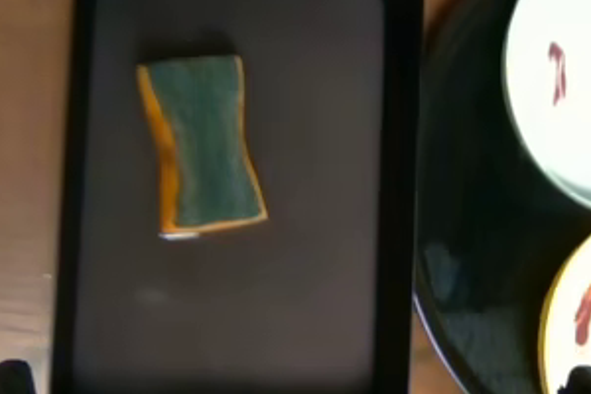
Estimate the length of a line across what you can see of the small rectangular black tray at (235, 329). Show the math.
Real size ≈ 19.4 cm
Opposite edges: (63, 177), (413, 195)
Apparent size = √((413 − 63)² + (195 − 177)²) = 350 px
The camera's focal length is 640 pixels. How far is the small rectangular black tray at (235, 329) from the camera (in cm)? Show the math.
Depth = focal length × real size / apparent size = 640 × 19.4 / 350 = 35.5 cm
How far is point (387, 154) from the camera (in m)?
0.386
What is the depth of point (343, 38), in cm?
38.8
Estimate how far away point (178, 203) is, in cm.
33.3
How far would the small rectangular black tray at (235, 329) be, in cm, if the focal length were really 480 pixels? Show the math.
Depth = focal length × real size / apparent size = 480 × 19.4 / 350 = 26.6 cm
